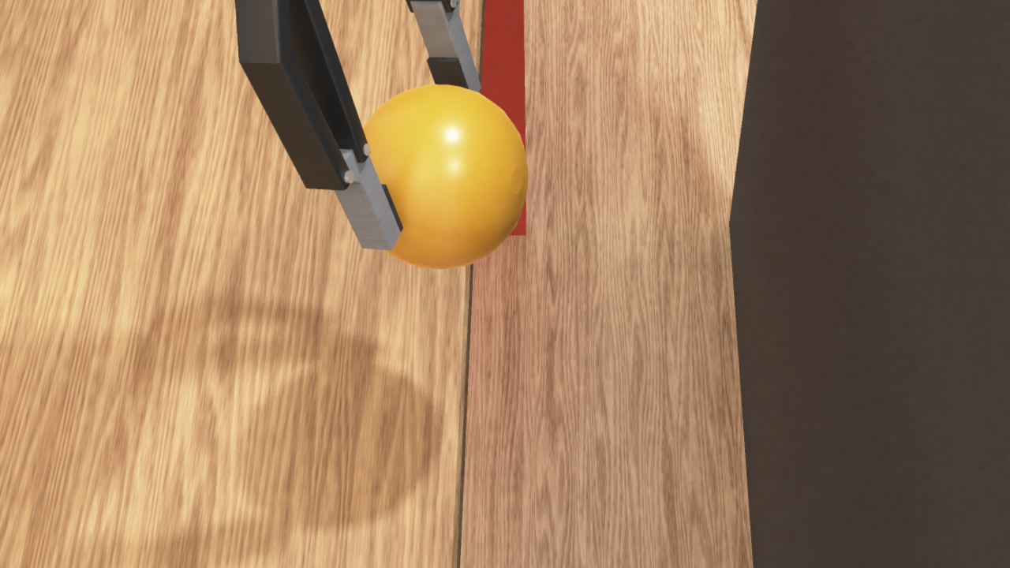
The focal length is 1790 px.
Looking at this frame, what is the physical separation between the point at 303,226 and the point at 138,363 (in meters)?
0.11

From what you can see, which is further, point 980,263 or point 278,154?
point 278,154

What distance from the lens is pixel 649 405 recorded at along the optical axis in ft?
5.95

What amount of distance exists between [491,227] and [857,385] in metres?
0.49

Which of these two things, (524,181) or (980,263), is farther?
(980,263)

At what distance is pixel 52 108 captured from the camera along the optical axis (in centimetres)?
94.7

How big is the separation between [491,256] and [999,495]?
120.0 cm

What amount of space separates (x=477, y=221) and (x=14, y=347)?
0.918 feet

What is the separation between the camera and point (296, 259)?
880mm

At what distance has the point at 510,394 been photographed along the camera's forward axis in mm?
1825

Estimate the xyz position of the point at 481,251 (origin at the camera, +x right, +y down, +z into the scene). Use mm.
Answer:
(-9, -13, 704)

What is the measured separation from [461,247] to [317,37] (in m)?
0.12

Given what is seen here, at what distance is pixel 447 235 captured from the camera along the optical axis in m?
0.69

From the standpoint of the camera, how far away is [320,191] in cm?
90.8

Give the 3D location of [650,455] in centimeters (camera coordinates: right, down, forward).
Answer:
(14.5, 17.0, 177.7)

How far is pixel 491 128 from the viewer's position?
0.69 metres

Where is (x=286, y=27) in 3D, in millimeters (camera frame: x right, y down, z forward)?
(-73, -86, 599)

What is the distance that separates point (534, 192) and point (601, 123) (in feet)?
0.42

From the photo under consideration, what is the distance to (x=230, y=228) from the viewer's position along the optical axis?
0.89 m

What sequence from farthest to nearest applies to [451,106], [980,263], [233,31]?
[233,31] → [980,263] → [451,106]

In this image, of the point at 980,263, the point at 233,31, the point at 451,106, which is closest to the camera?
the point at 451,106

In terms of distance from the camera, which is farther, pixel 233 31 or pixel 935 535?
pixel 233 31

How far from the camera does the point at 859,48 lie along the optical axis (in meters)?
1.13
